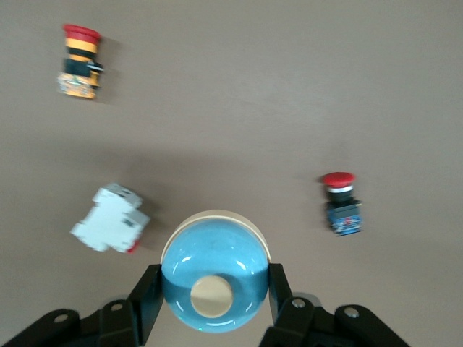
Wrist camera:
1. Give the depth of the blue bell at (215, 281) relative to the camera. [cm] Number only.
13.2
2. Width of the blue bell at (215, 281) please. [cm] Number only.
5.4
